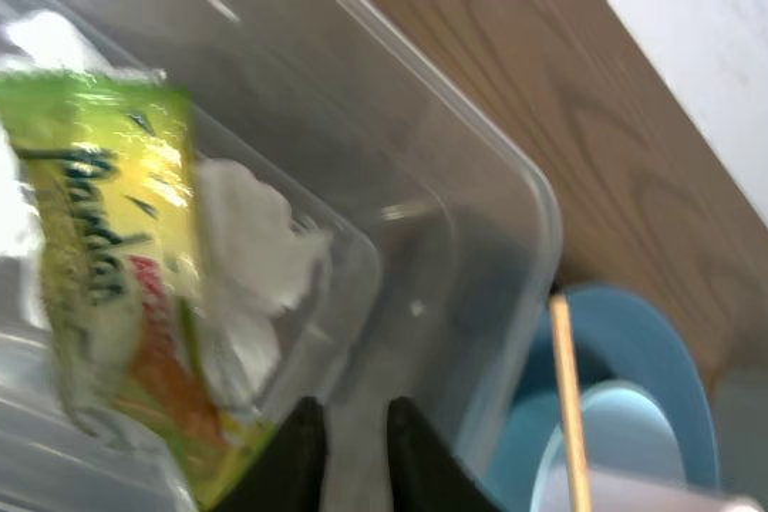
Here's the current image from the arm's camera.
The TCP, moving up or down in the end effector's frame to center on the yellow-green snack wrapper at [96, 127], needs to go 5.1 cm up.
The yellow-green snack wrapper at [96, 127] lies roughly 9.1 cm from the fingertips.
